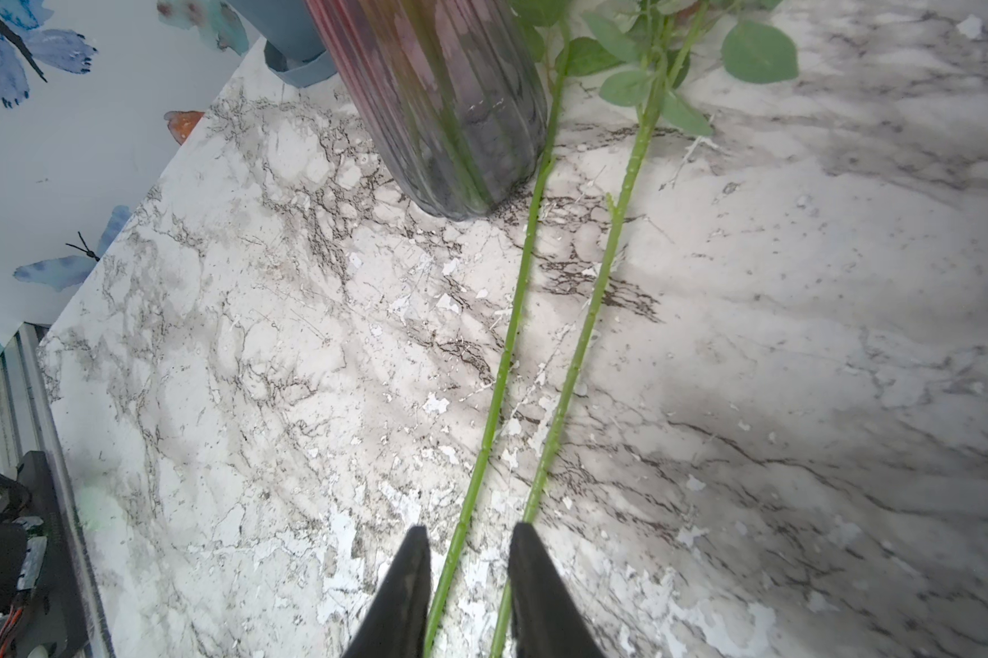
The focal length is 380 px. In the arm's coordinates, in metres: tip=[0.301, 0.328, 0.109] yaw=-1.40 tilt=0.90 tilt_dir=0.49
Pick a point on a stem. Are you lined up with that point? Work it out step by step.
Stem: at (559, 82)
Spot straight below the gripper: (538, 524)
Offset right in the image ≈ 0.035 m
Offset up in the image ≈ 0.248 m
Image right, in the arm's axes = (cos(yaw), sin(yaw)) = (cos(-1.40), sin(-1.40)) = (0.170, -0.985)
Image up, in the arm's axes = (-sin(yaw), cos(yaw)) = (0.985, 0.170)
Move = offset right × image right + offset up × image up = 0.035 × (0.170, -0.985) + 0.248 × (0.985, 0.170) = (0.250, 0.008) m
Goal = tip + move = (0.301, 0.328) + (0.250, 0.008) = (0.551, 0.336) m
Length of the move = √(0.250² + 0.008²) = 0.250 m
Lined up (within 0.02 m)? 0.250 ≥ 0.02, so no
